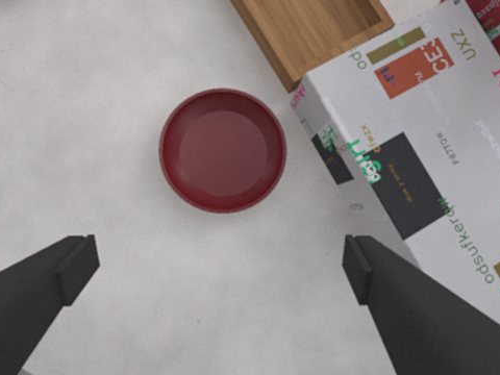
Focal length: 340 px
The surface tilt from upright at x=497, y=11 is 0 degrees.
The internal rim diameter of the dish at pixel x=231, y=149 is 7.3 cm.
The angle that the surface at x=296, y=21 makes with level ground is 0 degrees.
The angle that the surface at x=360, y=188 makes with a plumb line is 0 degrees.
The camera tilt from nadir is 7 degrees.
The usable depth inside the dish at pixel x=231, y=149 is 1.0 cm.
